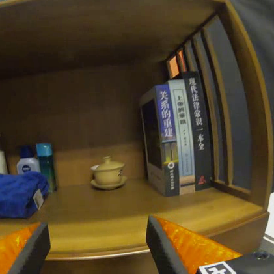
Prompt: Tell which is farther away: point (x=177, y=184) or the folded blue towel seen at (x=1, y=194).
Response: Point (x=177, y=184).

Prompt: Find the depth of the saucer seen at (x=109, y=187). [meters] A rough figure will do.
Response: Around 0.51 meters.

Prompt: camera to point (x=190, y=173) distance pls
[meters] A rough figure will do.
Response: Around 0.43 meters.

Prompt: Need to know if point (x=224, y=121) is further from the camera than point (x=121, y=251). Return a boolean.
Response: True

Prompt: What depth does the camera see point (x=22, y=152) at? [meters] A rough figure will do.
Response: Around 0.51 meters.

